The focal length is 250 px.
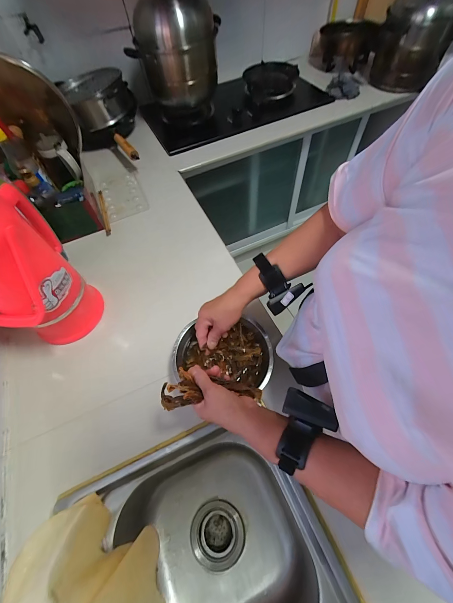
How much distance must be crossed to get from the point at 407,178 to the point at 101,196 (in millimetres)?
850

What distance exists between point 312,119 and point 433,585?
1255mm

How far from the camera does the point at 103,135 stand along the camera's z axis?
90.6 centimetres

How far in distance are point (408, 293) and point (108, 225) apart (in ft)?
2.57

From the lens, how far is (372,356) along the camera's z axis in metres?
0.24

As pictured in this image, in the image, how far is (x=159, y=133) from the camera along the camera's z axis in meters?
0.99

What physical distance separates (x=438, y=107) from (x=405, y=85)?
1.20 metres

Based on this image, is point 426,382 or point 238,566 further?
point 238,566

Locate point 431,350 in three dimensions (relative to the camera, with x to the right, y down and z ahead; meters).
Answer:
(0.156, 0.037, 0.197)

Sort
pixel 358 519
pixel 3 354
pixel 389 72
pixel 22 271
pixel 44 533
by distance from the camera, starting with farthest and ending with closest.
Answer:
pixel 389 72
pixel 3 354
pixel 22 271
pixel 44 533
pixel 358 519

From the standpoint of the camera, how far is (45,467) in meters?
0.48

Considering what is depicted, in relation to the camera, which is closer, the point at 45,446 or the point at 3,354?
the point at 45,446

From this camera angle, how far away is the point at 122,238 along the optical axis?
2.465ft

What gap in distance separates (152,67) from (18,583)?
121.1cm

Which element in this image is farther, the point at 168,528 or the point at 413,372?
the point at 168,528

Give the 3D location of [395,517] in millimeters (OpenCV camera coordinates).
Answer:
(161, 207, 247)

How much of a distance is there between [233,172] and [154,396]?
0.95m

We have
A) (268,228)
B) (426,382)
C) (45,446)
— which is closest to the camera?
(426,382)

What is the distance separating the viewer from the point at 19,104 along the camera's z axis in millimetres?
773

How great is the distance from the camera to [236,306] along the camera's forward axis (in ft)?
1.45

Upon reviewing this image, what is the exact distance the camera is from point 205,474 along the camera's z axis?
571 mm

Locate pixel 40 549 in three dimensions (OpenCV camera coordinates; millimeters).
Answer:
(-237, 316, 325)

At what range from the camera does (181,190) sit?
84.0 centimetres
